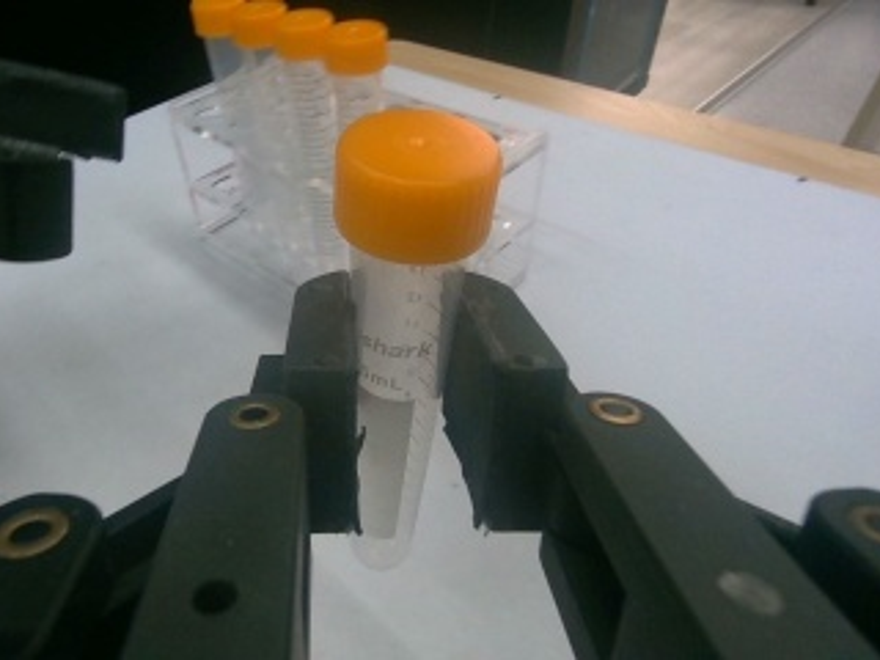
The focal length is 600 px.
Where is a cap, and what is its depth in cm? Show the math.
Pixel: (303, 28)
Opposite edges: (276, 34), (325, 34)
Size in the image = 325 − 276 = 49 px
Real size ≈ 1.7 cm
Depth = focal length × real size / size in the image = 600 × 1.7 / 49 = 20.8 cm
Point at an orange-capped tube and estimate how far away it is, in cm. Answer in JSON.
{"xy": [419, 163], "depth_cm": 6.5}
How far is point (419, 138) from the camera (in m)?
0.069
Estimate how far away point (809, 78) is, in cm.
205.7
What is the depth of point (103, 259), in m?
0.316
